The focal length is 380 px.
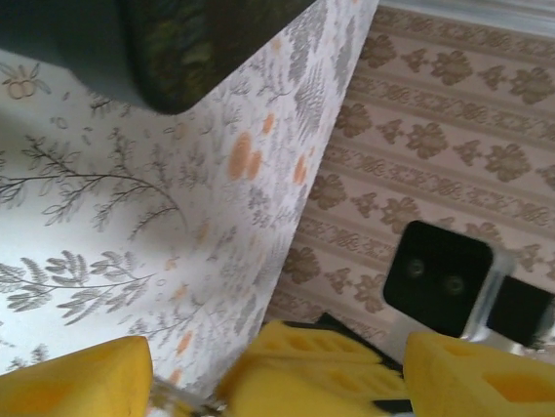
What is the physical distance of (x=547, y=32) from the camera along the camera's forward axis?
0.66 meters

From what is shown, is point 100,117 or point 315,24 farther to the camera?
point 315,24

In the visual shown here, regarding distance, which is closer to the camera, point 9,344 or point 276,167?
point 9,344

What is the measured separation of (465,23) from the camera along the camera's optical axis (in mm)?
695

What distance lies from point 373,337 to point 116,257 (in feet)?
1.80

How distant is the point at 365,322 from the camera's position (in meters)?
0.65

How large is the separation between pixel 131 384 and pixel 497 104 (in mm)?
746

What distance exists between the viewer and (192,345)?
341mm

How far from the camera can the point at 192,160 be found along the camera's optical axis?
0.760 ft

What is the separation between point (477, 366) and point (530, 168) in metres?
0.69

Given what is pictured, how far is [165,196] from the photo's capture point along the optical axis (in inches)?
8.47

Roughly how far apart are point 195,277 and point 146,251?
8.7cm

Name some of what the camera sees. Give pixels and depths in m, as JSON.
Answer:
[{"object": "key", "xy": [184, 406], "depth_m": 0.094}]

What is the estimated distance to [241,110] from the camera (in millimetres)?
276

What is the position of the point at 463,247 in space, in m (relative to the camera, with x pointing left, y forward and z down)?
(-0.075, 0.153, 0.016)

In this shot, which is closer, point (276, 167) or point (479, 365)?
point (479, 365)

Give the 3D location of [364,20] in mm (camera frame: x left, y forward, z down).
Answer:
(-136, 596, -295)

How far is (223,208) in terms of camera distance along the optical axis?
1.005ft
